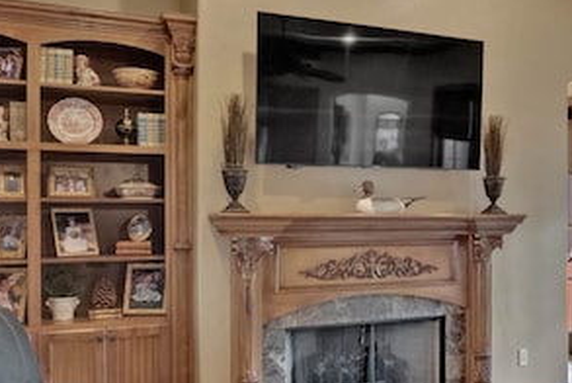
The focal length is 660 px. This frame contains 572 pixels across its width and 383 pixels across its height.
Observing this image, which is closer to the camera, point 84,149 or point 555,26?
point 84,149

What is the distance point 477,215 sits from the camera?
12.9 ft

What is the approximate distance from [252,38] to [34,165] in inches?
52.1

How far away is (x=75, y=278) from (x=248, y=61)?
62.3 inches

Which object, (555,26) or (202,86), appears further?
(555,26)

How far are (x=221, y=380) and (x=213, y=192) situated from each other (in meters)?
1.02

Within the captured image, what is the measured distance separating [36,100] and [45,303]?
1.09 m

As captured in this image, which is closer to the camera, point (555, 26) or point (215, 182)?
point (215, 182)

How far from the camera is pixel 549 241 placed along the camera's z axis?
439 cm

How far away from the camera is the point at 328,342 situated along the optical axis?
3.90m

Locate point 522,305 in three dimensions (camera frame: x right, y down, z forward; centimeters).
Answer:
(162, 78, 430)

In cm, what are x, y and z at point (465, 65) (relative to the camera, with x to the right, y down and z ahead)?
(113, -79, 405)

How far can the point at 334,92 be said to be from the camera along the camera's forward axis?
3.81m

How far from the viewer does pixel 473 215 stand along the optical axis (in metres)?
3.95

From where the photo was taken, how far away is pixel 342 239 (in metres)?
3.78

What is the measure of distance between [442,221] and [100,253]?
2002 millimetres

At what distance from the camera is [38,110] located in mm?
3748

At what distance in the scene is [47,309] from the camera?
12.6ft

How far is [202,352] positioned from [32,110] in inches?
60.7

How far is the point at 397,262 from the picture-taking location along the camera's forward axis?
12.7 feet

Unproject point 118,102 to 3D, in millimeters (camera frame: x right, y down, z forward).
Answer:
(-951, -512, 4126)
